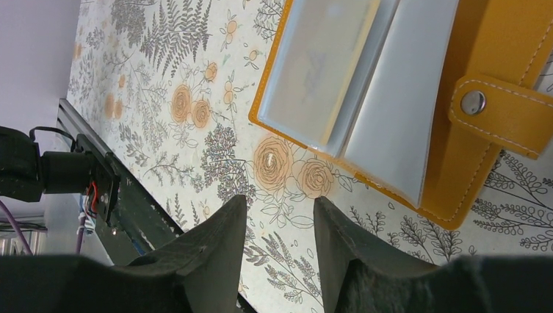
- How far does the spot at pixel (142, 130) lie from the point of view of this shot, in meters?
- Close to 0.389 meters.
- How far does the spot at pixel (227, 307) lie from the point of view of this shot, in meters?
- Close to 0.098 meters.
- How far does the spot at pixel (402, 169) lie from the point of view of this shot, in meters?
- Close to 0.150 meters.
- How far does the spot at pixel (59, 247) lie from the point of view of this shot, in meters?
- Close to 0.629 meters.
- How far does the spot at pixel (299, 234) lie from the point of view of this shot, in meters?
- Close to 0.211 meters.
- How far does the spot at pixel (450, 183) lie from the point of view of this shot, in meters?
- Close to 0.134 meters.
